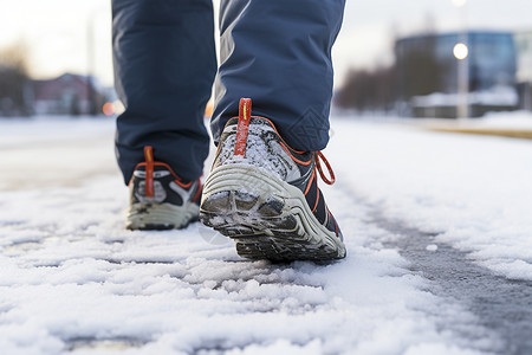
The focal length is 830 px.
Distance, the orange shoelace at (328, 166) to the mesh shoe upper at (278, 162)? 6.5 in
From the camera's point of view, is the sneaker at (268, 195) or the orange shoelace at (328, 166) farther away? the orange shoelace
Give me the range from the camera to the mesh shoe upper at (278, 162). 38.8 in
